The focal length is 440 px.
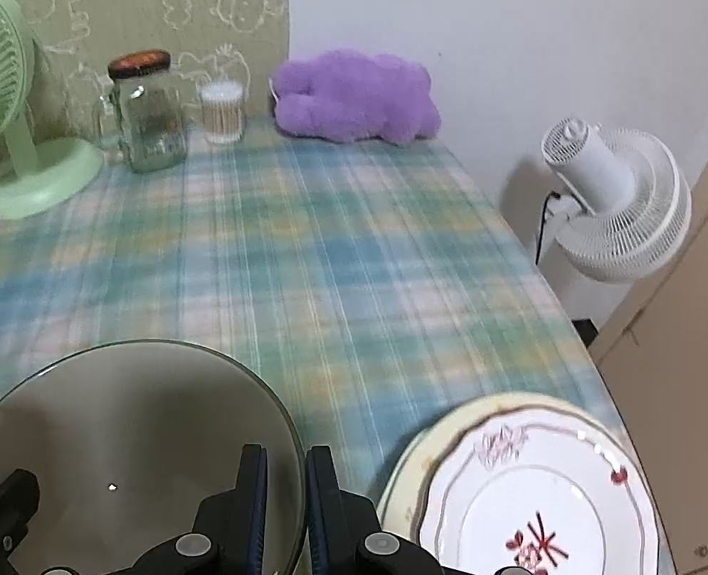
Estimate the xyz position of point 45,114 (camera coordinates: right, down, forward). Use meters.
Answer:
(-0.416, -0.267, 0.474)

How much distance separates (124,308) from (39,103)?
1.299ft

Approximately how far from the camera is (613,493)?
0.766 ft

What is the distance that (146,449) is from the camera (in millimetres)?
132

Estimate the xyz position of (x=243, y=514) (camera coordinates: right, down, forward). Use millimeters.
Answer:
(-22, 47, 79)

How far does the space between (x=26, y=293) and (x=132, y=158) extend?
0.21 meters

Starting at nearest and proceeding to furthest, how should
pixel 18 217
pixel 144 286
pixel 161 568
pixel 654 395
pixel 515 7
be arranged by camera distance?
pixel 161 568, pixel 144 286, pixel 18 217, pixel 515 7, pixel 654 395

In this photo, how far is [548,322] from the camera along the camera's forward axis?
388 millimetres

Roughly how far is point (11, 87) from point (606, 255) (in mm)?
797

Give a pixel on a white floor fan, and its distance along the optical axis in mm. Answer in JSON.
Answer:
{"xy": [613, 196], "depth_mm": 609}

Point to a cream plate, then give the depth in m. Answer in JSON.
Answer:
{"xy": [418, 466], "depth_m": 0.232}

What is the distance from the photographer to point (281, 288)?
0.37 metres

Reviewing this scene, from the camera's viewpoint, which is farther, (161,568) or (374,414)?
(374,414)

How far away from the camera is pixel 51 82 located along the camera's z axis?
1.469 ft

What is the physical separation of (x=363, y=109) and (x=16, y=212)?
0.44 metres

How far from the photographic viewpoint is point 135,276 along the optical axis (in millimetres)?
352

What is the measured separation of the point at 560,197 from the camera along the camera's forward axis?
660mm

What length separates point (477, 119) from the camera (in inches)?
27.45
